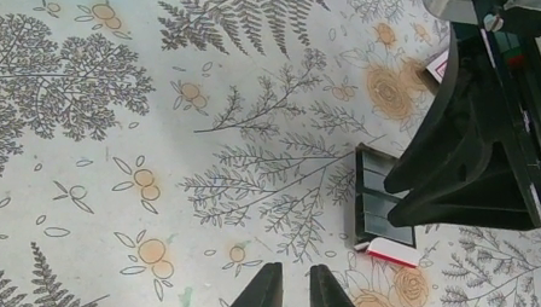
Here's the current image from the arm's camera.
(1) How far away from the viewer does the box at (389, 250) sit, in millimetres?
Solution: 295
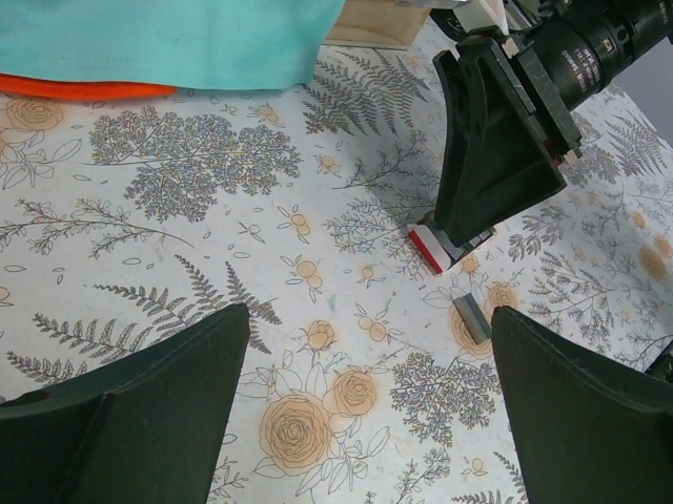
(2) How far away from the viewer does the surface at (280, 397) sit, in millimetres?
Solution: 249
